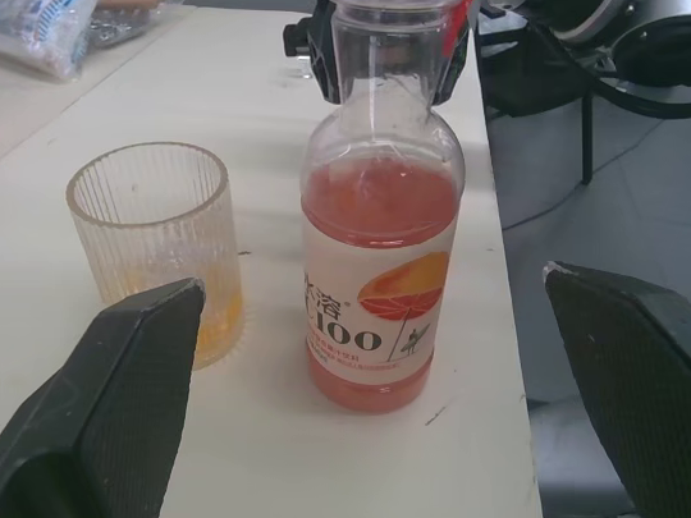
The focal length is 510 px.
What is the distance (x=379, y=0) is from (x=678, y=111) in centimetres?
27.3

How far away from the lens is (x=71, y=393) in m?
0.060

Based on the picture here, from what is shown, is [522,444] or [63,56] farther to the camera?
[63,56]

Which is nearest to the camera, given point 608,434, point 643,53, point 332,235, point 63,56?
point 608,434

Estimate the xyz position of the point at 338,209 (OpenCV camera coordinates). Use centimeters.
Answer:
(-0.3, -1.8, 17.6)

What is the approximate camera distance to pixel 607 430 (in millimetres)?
83

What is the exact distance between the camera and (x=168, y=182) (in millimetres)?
249

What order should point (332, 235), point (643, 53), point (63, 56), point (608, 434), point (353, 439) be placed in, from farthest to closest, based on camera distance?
1. point (63, 56)
2. point (643, 53)
3. point (353, 439)
4. point (332, 235)
5. point (608, 434)

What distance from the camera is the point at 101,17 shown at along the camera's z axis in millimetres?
576

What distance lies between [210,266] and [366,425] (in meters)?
0.102

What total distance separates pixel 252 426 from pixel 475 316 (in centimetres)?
13.7

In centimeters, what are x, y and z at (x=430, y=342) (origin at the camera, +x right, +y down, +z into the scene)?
(3.7, 3.7, 22.5)

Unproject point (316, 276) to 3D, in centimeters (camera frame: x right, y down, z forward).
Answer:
(-1.1, 0.7, 19.9)

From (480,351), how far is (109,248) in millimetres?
189

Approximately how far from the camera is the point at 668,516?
0.069 metres

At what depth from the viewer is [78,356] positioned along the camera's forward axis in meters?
0.066

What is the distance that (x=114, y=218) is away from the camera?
23.3 cm

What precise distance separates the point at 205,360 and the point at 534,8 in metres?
0.272

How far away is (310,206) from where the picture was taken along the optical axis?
0.184 metres

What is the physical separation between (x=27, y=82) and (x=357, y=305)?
0.500 meters

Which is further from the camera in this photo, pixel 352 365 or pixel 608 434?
pixel 352 365

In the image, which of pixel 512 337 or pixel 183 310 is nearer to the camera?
pixel 183 310

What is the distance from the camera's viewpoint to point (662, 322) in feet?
0.231
